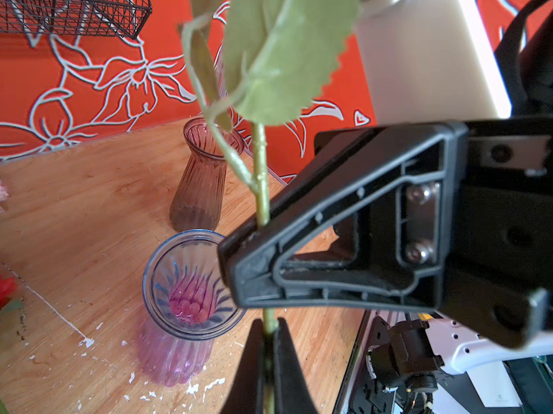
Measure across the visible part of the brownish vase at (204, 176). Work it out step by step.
True size ≈ 7.5 cm
Edges: (183, 174), (224, 179)
Apparent size = sqrt((224 - 183)^2 + (179 - 174)^2) = 41 px
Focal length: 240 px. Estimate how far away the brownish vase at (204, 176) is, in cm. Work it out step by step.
Depth = focal length * true size / apparent size = 240 * 7.5 / 41 = 43.9 cm
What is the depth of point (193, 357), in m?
0.293
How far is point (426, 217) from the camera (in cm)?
8.4
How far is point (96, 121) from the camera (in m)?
0.555
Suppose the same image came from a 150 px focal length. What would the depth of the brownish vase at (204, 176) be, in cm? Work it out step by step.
Depth = focal length * true size / apparent size = 150 * 7.5 / 41 = 27.4 cm
